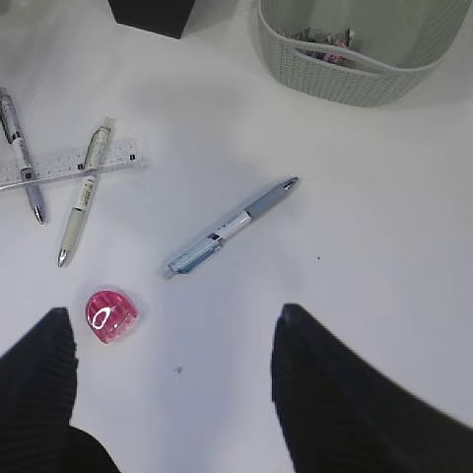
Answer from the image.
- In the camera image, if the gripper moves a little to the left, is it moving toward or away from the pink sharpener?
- toward
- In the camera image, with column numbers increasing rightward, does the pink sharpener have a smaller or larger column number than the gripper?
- smaller
